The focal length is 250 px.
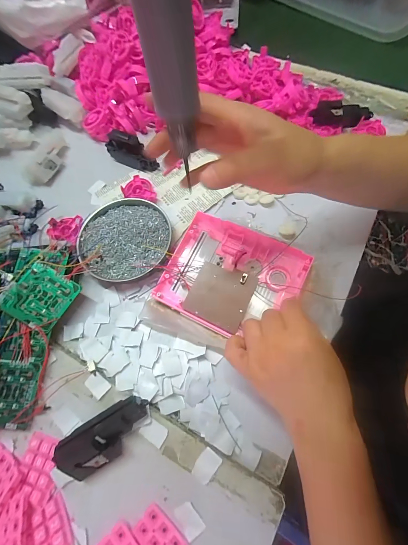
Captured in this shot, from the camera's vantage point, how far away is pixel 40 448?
0.284 m

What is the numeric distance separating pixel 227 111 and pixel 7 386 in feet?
1.241

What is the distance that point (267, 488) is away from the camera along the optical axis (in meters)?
0.262

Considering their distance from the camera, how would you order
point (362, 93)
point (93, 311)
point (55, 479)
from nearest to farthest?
point (55, 479) < point (93, 311) < point (362, 93)

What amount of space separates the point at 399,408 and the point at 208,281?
28.9 centimetres

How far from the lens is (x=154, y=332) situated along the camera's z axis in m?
0.341

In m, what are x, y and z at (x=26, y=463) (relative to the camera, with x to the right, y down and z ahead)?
(-0.195, 0.210, 0.280)

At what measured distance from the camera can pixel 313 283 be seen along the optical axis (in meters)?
0.318

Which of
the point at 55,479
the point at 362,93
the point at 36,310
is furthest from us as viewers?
the point at 362,93

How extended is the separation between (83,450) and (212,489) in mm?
138

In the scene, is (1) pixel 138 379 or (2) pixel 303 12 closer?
(1) pixel 138 379

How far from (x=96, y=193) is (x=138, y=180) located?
0.076 meters

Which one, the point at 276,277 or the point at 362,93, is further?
the point at 362,93

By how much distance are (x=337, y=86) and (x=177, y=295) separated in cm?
49.8

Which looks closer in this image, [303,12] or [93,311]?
[93,311]

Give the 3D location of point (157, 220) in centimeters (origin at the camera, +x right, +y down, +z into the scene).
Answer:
(-6.9, -7.8, 38.1)

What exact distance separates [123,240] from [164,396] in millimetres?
222

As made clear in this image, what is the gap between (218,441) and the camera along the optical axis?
0.290 meters

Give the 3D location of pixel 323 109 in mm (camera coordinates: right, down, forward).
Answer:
(205, -279, 436)

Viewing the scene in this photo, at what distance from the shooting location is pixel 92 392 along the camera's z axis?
30.5 cm

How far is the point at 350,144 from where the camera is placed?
0.229m

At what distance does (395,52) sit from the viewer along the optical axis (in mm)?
591

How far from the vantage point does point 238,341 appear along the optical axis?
25.6cm
